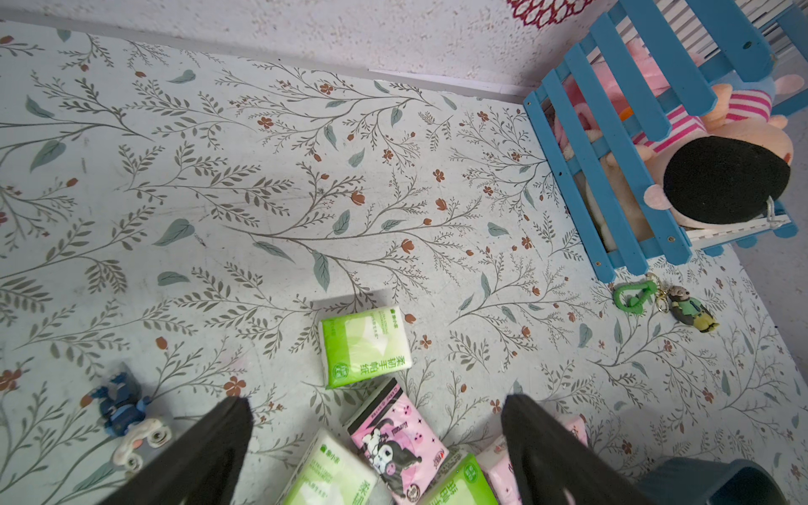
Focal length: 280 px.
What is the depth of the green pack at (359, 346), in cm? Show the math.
Real size ≈ 7.6 cm
Opposite edges: (321, 355), (406, 337)
Size in pixels = √((406 - 321)² + (355 - 337)²) = 87 px
Distance from the camera = focal length × real size / size in pixels = 280 × 7.6 / 87 = 24.5 cm
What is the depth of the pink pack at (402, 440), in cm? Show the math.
Real size ≈ 5.4 cm
Opposite edges: (371, 464), (426, 423)
Size in pixels = √((426 - 371)² + (464 - 423)²) = 69 px
Distance from the camera = focal length × real size / size in pixels = 280 × 5.4 / 69 = 21.9 cm
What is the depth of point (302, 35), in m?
0.373
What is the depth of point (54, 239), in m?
0.225
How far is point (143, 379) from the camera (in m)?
0.213
